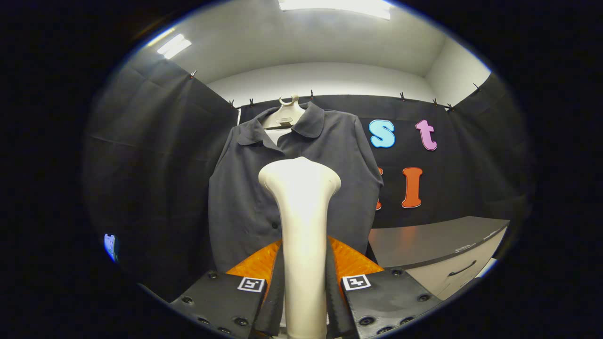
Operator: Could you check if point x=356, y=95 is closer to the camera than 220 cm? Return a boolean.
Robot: true
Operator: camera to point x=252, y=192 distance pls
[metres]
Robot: 0.373 m
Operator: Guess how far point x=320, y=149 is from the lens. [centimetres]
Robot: 36.5 cm
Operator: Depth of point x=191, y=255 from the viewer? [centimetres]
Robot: 60.9 cm
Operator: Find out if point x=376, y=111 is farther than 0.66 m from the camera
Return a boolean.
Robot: true
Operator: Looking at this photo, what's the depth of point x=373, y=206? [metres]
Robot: 0.296 m
